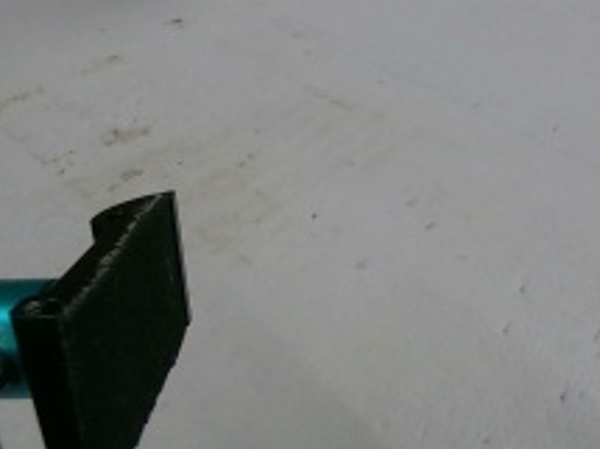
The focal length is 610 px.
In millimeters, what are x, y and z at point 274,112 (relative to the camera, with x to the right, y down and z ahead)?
(-11, -52, 290)

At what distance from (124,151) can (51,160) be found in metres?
0.03

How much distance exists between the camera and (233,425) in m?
0.17

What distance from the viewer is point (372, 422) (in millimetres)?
169

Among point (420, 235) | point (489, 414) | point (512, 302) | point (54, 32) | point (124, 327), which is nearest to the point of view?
point (124, 327)

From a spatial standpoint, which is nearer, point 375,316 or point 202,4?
point 375,316

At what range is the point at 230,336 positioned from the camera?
0.645ft

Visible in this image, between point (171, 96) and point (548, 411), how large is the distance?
8.92 inches

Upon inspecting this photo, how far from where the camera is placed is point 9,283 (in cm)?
8.7

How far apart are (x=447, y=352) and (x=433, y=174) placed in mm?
89

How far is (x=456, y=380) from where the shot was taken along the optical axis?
0.18 meters

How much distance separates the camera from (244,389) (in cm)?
18.1

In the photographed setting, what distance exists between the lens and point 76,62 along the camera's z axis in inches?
13.45

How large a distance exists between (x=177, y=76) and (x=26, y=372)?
0.878 feet

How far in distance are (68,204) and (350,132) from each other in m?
0.12

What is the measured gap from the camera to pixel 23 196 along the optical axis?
0.848ft

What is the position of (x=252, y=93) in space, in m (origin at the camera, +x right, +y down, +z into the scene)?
(-0.022, -0.064, 0.305)

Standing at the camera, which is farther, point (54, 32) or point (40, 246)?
point (54, 32)

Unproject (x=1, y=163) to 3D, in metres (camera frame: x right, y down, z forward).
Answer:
(-0.129, -0.026, 0.277)

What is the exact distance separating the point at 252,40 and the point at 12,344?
291 millimetres

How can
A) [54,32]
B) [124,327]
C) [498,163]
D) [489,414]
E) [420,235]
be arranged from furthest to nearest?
[54,32], [498,163], [420,235], [489,414], [124,327]

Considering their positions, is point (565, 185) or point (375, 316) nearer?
point (375, 316)

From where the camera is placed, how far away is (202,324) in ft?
0.66
